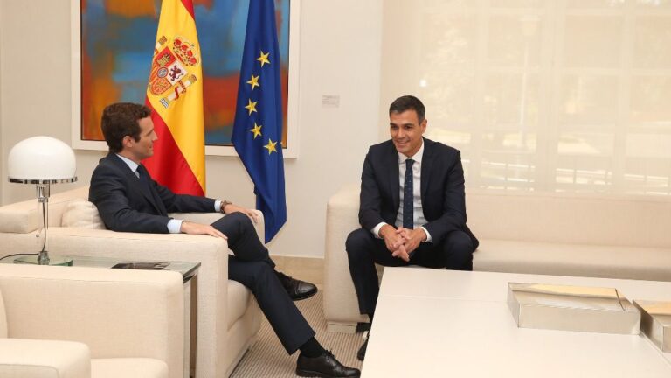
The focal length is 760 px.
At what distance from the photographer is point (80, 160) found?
222 inches

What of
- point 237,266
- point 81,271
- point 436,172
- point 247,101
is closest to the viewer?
point 81,271

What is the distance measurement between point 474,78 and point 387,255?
1.89 m

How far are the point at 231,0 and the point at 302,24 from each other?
1.72 ft

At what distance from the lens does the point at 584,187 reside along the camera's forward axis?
17.5 feet

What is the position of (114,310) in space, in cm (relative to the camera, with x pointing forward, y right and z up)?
(246, -71, -39)

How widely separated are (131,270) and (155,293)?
0.18 meters

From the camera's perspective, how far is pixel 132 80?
547 cm

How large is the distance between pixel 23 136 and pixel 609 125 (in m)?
4.24

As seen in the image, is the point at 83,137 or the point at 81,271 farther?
the point at 83,137

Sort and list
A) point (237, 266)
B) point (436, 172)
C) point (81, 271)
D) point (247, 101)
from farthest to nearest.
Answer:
point (247, 101) > point (436, 172) > point (237, 266) > point (81, 271)

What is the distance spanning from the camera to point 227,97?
5.43m

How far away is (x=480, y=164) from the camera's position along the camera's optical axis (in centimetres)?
540

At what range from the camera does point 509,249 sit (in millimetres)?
4234

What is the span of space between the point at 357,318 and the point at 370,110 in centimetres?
173

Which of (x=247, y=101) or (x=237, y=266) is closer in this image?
(x=237, y=266)

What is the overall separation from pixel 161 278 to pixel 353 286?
5.84 feet

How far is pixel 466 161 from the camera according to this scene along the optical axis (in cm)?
541

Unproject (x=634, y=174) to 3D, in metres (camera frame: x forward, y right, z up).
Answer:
(5.29, 2.08, 0.10)

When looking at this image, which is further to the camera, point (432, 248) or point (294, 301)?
point (294, 301)

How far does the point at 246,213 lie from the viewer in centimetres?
390

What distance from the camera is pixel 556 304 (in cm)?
261

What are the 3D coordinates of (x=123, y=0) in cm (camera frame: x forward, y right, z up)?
(542, -151, 134)
